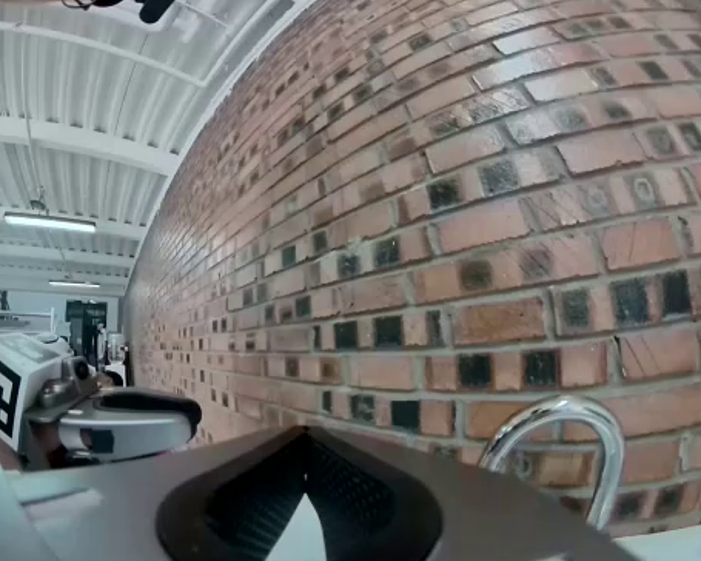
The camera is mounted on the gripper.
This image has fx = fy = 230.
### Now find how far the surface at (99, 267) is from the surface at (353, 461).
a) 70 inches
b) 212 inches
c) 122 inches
b

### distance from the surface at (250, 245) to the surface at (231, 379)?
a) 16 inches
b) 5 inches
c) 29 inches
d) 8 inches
a

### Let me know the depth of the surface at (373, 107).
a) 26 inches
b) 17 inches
b

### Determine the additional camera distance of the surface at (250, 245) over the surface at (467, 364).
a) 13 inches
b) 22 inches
a

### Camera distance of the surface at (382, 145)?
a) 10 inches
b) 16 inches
b

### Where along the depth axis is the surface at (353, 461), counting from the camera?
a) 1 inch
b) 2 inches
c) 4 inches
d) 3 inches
d

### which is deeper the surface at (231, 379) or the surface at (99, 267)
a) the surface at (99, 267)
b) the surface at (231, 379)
a

